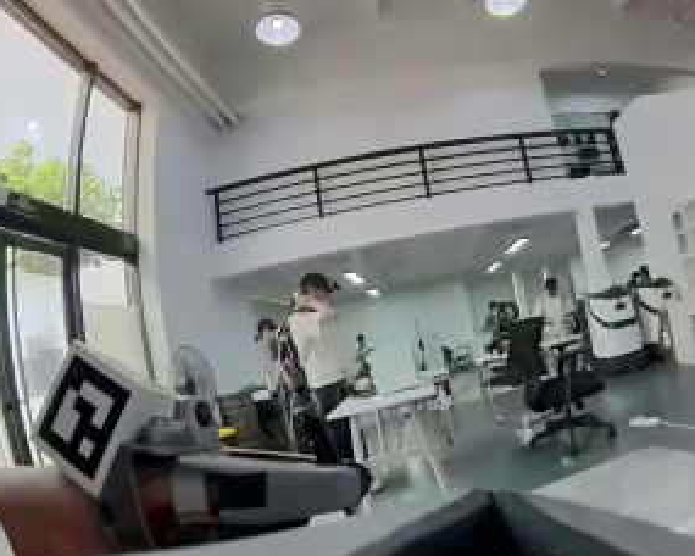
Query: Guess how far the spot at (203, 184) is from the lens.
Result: Close to 565.9 cm.
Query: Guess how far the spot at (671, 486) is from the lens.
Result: Close to 40.1 cm.
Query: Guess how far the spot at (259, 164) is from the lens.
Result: Close to 574.8 cm.
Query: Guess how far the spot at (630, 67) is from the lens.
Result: Close to 478.0 cm.
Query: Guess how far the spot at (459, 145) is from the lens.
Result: Close to 515.6 cm.
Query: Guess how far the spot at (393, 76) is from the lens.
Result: Close to 548.0 cm.
